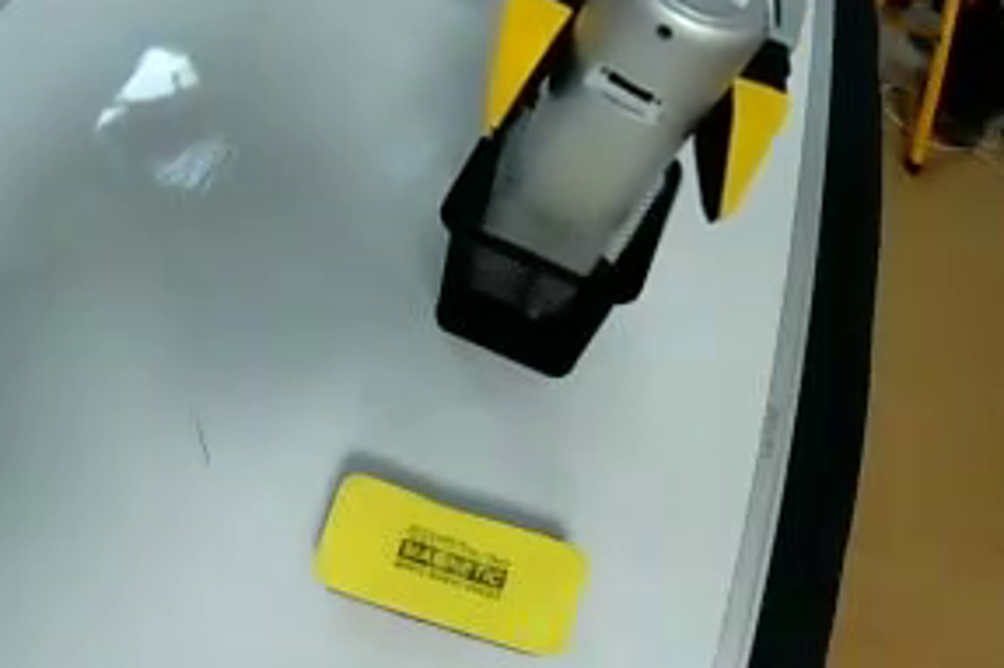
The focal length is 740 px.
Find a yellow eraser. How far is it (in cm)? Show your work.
Position in the image: (460, 571)
Edge pixels: (328, 526), (574, 608)
Apparent size = sqrt((574 - 328)^2 + (608 - 526)^2) = 259 px
Real size: about 10.6 cm
Depth = focal length * real size / apparent size = 740 * 10.6 / 259 = 30.3 cm
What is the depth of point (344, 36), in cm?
38.3
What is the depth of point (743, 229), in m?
0.409
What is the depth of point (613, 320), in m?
0.372
